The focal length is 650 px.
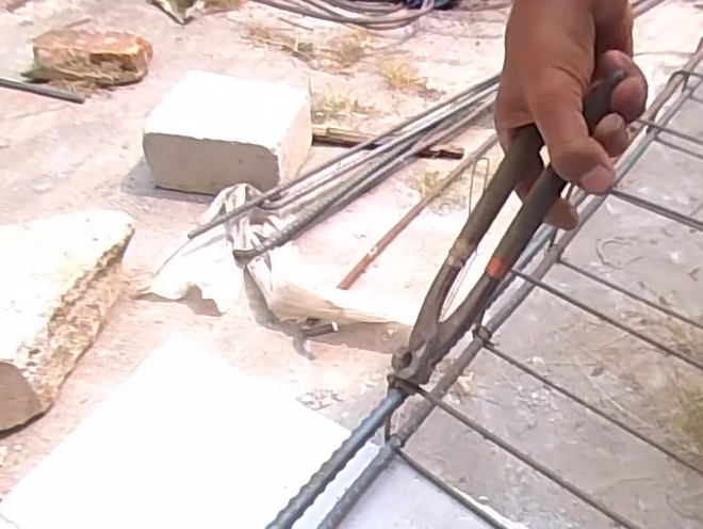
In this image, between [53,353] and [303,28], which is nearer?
[53,353]

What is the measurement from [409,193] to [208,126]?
0.283 metres

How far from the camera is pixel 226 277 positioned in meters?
0.777

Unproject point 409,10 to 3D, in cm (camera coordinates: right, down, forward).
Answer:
(11.6, -50.7, 129.2)

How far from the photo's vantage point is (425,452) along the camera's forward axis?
60.8 cm

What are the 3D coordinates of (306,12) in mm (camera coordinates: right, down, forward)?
(-90, -502, 1292)

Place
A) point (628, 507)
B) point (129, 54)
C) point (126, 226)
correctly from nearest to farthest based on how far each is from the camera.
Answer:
point (628, 507) → point (126, 226) → point (129, 54)

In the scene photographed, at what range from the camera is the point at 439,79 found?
1146 mm

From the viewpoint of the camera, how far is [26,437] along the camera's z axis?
2.008ft

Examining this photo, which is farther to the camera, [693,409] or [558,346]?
[558,346]

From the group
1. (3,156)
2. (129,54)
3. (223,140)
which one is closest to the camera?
(223,140)

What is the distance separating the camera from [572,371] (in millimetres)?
684

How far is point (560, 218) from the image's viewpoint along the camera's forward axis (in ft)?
1.321

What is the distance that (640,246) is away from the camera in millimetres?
827

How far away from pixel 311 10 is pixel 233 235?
674mm

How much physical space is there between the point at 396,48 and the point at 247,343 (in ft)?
2.453

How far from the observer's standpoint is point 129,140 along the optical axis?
972mm

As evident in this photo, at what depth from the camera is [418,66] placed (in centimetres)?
117.6

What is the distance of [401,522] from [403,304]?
0.298 meters

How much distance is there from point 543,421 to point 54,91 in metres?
0.903

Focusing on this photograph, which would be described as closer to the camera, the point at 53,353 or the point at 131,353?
the point at 53,353

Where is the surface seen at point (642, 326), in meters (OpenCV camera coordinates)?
(0.327, 0.070, 0.728)

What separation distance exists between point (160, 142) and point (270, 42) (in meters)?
0.461
